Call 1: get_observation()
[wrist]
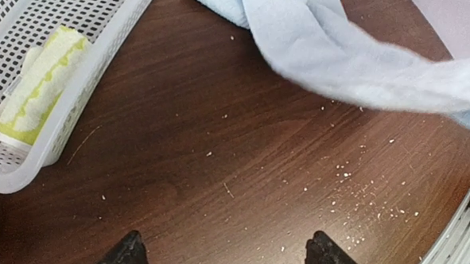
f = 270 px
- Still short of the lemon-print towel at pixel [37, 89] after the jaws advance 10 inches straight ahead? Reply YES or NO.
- NO
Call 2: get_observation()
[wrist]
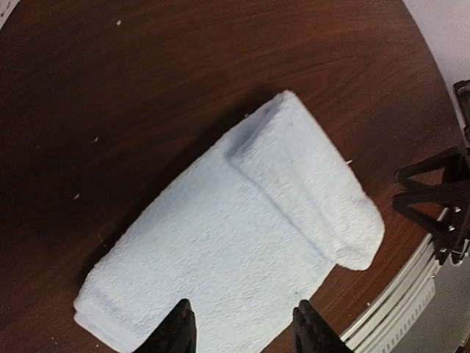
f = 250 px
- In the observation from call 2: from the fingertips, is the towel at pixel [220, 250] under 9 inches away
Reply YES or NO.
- YES
